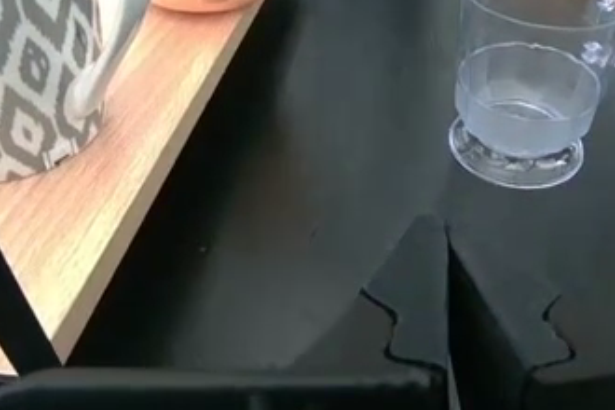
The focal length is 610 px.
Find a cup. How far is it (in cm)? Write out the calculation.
Position in the image: (539, 64)
Edge pixels: (459, 66), (607, 79)
Size in the image = √((607 - 459)² + (79 - 66)²) = 149 px
Actual size ≈ 6.5 cm
Depth = focal length × actual size / size in the image = 610 × 6.5 / 149 = 26.6 cm
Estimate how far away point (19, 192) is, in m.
0.20
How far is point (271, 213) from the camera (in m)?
0.26
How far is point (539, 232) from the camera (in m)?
0.26
